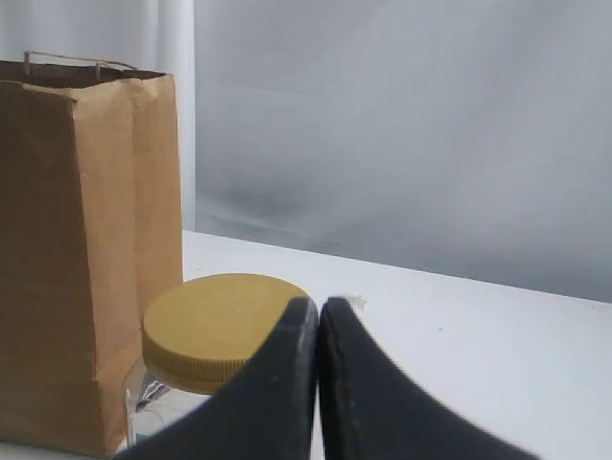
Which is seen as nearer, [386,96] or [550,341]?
[550,341]

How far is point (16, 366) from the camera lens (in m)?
0.374

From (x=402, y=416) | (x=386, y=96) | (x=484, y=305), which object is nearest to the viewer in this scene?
(x=402, y=416)

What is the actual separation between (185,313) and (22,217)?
136 mm

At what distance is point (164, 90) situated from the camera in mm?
404

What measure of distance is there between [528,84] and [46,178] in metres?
0.628

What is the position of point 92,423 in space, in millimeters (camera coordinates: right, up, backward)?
(-156, -142, -385)

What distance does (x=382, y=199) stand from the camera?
2.756 feet

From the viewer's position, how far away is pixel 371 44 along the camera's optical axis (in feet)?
2.482

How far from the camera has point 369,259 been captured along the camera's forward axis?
89.1cm

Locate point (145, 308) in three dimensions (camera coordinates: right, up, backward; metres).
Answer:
(-0.133, -0.065, -0.431)

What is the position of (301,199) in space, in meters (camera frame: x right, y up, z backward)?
(-0.008, 0.054, -0.895)

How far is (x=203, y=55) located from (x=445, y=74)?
39.7cm

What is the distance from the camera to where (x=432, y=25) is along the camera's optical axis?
0.719 m

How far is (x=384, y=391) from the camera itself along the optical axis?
0.253 feet

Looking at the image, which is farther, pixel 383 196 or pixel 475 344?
pixel 383 196

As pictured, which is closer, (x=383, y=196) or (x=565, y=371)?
(x=565, y=371)

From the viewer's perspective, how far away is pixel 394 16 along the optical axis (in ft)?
2.402

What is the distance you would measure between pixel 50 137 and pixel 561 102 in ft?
2.121

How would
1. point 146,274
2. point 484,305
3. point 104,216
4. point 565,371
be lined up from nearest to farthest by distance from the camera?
point 104,216 < point 146,274 < point 565,371 < point 484,305

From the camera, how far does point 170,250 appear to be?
46.2cm

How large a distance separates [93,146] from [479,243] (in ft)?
2.087

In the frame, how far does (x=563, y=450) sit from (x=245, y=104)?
0.663 metres
